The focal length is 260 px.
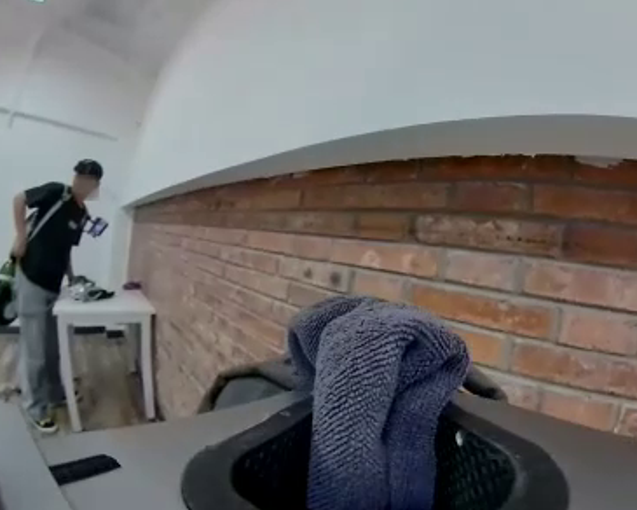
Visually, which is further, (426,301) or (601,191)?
(426,301)

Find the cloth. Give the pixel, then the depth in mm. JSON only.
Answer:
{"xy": [370, 411], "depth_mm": 66}

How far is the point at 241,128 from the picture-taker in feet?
1.975

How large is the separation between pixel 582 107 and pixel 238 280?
0.867m

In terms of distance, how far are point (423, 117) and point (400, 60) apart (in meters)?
0.103

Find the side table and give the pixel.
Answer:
[102, 310]

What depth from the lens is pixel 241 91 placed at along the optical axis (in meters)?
0.634

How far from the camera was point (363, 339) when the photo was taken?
0.076 meters

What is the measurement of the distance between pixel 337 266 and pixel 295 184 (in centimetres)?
26.1

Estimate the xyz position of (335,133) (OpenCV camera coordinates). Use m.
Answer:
(0.022, -0.185, 0.382)

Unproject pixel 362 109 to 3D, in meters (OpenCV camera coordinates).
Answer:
(0.056, -0.209, 0.346)

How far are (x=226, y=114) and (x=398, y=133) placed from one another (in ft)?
1.845

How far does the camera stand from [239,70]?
0.670 meters

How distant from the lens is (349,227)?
0.528 metres

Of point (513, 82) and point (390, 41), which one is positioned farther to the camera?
point (390, 41)

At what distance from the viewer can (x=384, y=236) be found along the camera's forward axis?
1.533 feet

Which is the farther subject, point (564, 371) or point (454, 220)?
point (454, 220)

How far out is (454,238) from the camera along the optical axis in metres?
0.373

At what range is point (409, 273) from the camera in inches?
16.73

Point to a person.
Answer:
(46, 280)
